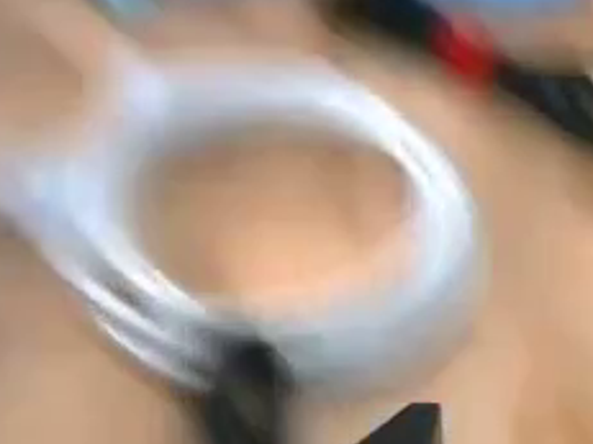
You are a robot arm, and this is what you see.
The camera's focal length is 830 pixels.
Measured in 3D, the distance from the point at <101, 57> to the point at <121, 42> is 1.4 centimetres.
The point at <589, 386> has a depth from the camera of 24.8 centimetres.
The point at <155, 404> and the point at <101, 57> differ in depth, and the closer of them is the point at <155, 404>.
